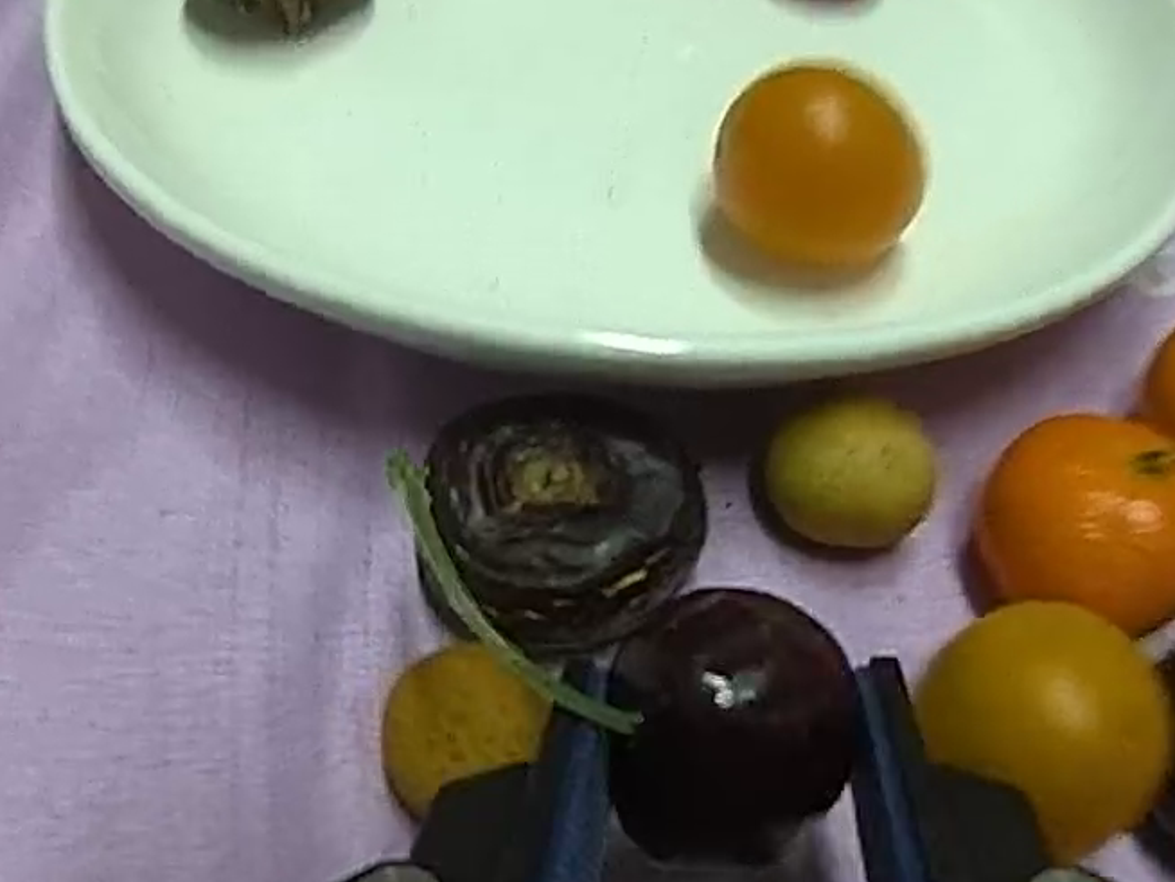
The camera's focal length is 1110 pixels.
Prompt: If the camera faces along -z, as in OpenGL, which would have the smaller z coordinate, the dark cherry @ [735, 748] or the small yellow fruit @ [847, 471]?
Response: the small yellow fruit

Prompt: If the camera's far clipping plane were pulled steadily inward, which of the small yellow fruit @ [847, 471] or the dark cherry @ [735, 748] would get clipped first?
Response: the small yellow fruit

